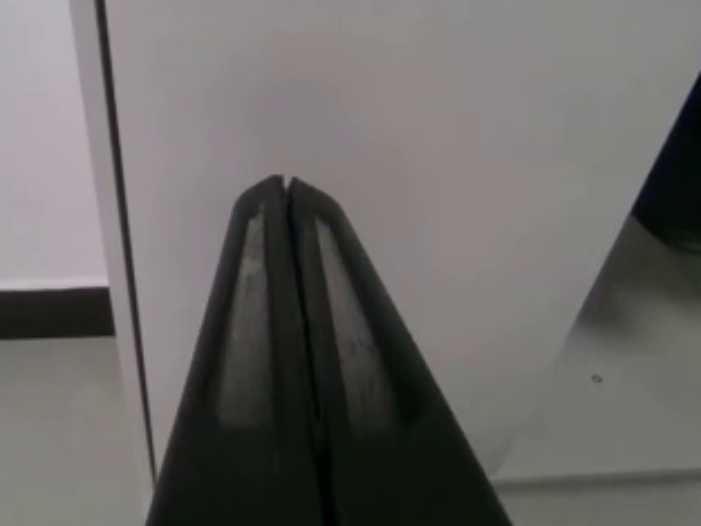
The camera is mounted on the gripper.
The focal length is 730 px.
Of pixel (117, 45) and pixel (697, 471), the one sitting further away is pixel (697, 471).
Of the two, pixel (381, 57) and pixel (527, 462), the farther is pixel (527, 462).
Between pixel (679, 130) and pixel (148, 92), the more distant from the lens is pixel (679, 130).
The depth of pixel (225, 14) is 26.6 cm.
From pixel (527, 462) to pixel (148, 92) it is 45.2 cm.
